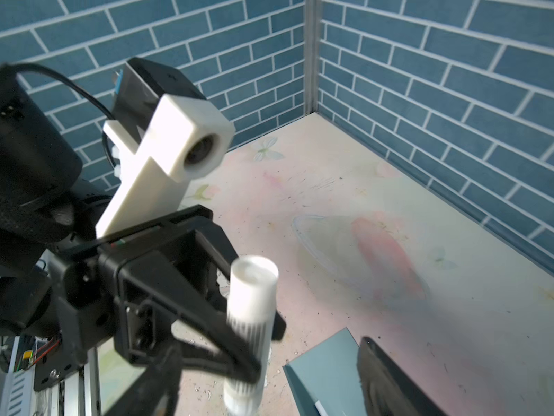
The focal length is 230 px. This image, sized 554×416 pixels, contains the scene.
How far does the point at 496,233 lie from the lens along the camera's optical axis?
0.48 m

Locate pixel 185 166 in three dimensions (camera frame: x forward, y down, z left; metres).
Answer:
(0.110, -0.018, 0.044)

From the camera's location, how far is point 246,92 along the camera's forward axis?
2.225 feet

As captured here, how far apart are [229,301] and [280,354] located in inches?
11.64

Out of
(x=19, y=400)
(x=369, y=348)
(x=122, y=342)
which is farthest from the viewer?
(x=19, y=400)

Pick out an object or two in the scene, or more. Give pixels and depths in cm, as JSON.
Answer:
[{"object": "white tube", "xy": [251, 305], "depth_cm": 10.7}]

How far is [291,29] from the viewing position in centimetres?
64.7

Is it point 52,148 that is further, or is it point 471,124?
point 471,124

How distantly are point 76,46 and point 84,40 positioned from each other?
0.060 ft

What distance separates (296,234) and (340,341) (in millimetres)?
201

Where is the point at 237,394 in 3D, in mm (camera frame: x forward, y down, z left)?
(130, 100, 23)

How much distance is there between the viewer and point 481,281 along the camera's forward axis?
0.40m

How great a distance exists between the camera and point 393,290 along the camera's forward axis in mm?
405

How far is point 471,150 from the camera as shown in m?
0.46

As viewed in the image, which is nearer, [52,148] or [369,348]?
[369,348]

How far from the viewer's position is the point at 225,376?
117 mm

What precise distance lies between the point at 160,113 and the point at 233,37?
59.9 centimetres

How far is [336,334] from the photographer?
369 millimetres
